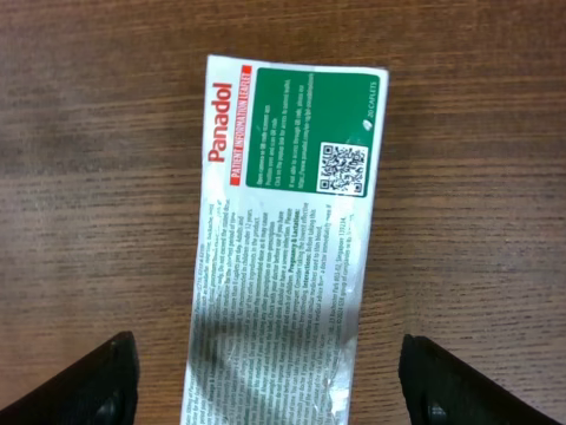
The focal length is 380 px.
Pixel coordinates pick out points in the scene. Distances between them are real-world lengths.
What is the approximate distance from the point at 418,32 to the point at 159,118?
97mm

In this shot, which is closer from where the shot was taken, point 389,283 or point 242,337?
point 242,337

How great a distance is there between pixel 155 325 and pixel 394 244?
9.2 cm

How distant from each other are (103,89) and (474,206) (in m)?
0.140

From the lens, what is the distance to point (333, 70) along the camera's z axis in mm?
105

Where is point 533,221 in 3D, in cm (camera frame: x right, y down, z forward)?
(9.0, 0.3, 13.7)

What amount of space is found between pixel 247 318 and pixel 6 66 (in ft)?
0.416

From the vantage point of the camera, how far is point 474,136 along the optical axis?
0.136 metres

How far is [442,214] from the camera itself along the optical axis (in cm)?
13.7

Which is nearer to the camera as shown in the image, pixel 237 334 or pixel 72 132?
pixel 237 334

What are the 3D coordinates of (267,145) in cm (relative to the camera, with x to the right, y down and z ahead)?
(-0.4, -1.8, 10.4)

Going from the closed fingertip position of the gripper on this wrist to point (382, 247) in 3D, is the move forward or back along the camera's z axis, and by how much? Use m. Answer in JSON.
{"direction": "forward", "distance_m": 0.043}

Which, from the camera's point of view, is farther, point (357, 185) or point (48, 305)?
point (48, 305)

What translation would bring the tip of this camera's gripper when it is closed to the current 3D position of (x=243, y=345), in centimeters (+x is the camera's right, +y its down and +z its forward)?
(-1.0, 0.3, 1.2)

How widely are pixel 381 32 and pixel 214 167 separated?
80mm

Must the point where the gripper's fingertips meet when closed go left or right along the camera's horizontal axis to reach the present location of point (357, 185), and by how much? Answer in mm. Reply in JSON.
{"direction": "right", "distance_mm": 21}

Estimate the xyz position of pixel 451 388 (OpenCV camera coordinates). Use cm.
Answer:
(3.1, 3.3, 7.1)

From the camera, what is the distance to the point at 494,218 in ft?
0.449

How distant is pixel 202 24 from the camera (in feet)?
0.444

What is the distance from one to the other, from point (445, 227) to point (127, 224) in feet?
0.377

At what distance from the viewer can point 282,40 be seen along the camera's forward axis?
135 mm

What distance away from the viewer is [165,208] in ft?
0.456

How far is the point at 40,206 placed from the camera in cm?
14.0

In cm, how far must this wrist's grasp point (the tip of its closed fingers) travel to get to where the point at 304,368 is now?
1.8

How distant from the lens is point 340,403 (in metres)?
0.109
